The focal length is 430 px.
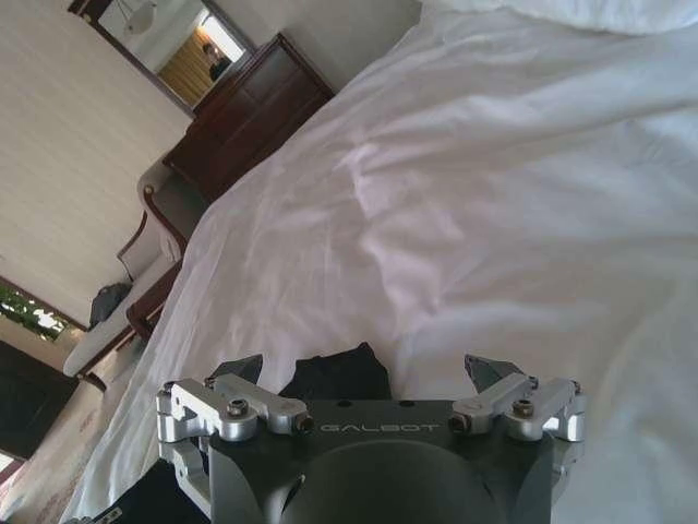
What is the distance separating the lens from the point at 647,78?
357 millimetres

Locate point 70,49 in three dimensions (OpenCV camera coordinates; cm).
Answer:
(-189.8, -149.5, 292.6)

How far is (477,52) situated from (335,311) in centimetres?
49.4

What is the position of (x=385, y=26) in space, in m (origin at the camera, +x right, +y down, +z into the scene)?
(0.289, -1.684, 2.992)

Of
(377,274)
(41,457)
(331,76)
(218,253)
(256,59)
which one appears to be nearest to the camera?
(377,274)

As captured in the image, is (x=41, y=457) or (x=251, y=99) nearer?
(x=251, y=99)

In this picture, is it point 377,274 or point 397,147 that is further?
point 397,147

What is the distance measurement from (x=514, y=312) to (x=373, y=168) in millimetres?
391

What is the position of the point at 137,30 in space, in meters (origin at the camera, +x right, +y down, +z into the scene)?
(-1.396, -1.592, 2.856)

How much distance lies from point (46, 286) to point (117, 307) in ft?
3.352

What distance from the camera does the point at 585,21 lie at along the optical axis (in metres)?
0.486

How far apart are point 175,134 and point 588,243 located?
136.27 inches

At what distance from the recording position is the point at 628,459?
19.9 cm

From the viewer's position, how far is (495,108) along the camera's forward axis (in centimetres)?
50.7

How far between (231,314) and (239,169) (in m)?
2.419

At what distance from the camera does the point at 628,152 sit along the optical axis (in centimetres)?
32.9

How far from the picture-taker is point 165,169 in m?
2.895

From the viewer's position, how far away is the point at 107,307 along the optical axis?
134.12 inches

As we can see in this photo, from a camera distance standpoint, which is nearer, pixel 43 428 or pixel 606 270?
pixel 606 270

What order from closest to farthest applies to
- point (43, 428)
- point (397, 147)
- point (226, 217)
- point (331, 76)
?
point (397, 147) → point (226, 217) → point (331, 76) → point (43, 428)

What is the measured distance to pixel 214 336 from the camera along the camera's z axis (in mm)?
701

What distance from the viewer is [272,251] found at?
771 mm

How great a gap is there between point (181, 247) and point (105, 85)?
1.335 metres
